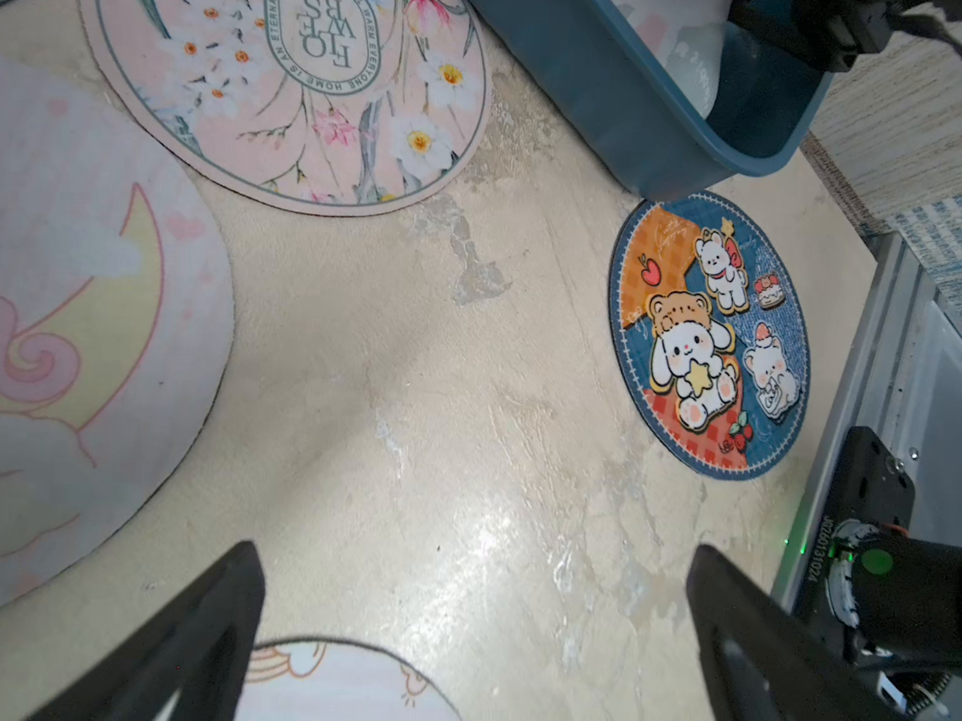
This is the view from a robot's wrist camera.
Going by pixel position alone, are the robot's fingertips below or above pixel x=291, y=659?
Above

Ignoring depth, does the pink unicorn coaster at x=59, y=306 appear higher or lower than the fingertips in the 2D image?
Higher

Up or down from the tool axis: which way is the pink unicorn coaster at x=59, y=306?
Up

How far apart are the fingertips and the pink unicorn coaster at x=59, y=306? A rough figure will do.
Approximately 163 mm

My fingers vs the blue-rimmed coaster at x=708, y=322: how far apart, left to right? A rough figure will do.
Right by 142 mm

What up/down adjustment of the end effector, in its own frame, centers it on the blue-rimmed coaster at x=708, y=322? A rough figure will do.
Down by 39 mm

